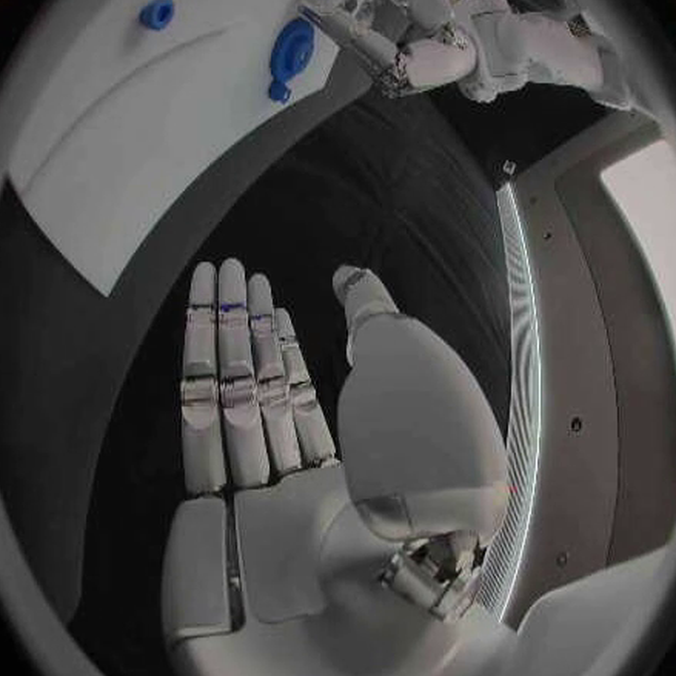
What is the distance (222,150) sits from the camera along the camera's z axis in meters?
0.161

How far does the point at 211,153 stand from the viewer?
0.490 feet

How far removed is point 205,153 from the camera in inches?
5.52

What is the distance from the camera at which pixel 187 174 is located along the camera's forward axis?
0.444 ft
